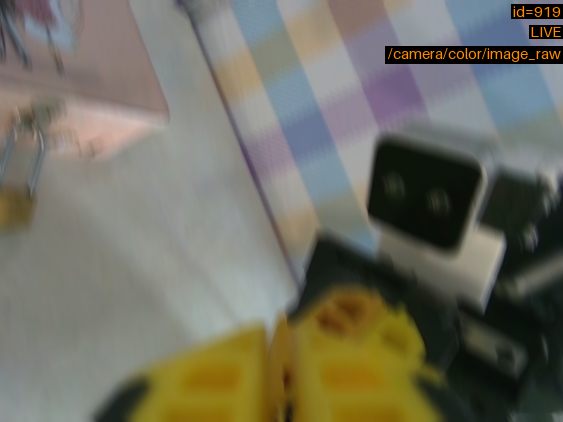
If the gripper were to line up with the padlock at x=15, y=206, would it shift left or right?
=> left
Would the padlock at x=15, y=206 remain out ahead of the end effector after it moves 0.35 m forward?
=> no
